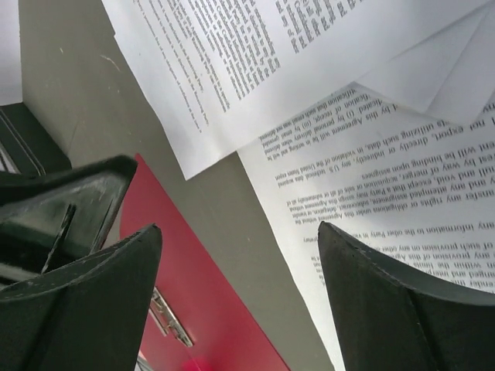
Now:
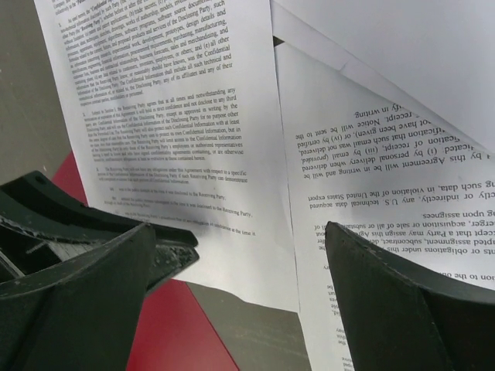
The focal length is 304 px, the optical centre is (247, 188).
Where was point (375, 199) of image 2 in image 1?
[321, 169]
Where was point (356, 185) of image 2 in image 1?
[304, 158]
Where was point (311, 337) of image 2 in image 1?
[313, 310]
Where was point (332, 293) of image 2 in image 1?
[316, 264]
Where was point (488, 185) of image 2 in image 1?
[403, 135]
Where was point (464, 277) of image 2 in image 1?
[413, 232]
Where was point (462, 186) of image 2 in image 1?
[383, 142]
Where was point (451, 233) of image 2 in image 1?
[389, 189]
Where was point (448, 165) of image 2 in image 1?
[366, 123]
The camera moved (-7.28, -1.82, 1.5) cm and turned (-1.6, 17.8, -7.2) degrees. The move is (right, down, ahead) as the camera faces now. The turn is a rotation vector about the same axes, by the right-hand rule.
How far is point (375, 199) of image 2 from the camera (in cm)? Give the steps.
In image 1: (321, 169)
Lens distortion: small
With the camera's turn undone = (321, 169) rotated by (1.6, -17.8, 7.2) degrees = (228, 164)
Disparity in x = 228 - 375 = -147 px
Pixels from centre = 228 - 247 = -19 px
Depth = (focal length · move right - pixels from centre · move ahead) / disparity = (304 · (-7.28) - (-19) · 1.5) / (-147) = (-2213.12 - (-28.5)) / (-147) = -2184.62 / (-147) = 14.9 cm
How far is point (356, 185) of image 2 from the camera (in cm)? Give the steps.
In image 1: (304, 158)
Lens distortion: small
With the camera's turn undone = (304, 158) rotated by (1.6, -17.8, 7.2) degrees = (213, 151)
Disparity in x = 213 - 356 = -143 px
Pixels from centre = 213 - 247 = -34 px
Depth = (focal length · move right - pixels from centre · move ahead) / disparity = (304 · (-7.28) - (-34) · 1.5) / (-143) = (-2213.12 - (-51)) / (-143) = -2162.12 / (-143) = 15.1 cm
